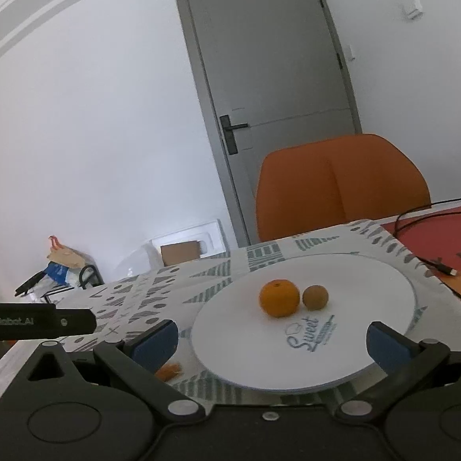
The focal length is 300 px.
10 cm wide hole, the small orange near <280, 295> pass or not
yes
What's the minimum gripper opening that fits around the brown fruit near <316, 297>?
It measures about 2.8 cm.
The white plate near <305, 352> from the brown fruit near <316, 297>, distance?
I'd say 6.8 cm.
